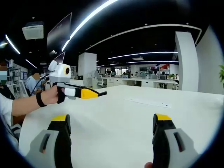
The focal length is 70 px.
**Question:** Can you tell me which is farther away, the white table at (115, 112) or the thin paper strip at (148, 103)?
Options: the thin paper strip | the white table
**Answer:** the thin paper strip

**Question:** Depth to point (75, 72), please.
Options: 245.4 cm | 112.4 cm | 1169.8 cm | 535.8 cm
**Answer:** 535.8 cm

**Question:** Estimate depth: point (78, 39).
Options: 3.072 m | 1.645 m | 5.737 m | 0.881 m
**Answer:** 3.072 m

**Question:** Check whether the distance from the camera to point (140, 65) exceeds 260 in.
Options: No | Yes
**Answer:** No

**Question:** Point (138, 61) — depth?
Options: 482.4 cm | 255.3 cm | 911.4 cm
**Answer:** 482.4 cm

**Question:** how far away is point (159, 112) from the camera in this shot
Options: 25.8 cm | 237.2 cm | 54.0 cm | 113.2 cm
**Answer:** 25.8 cm

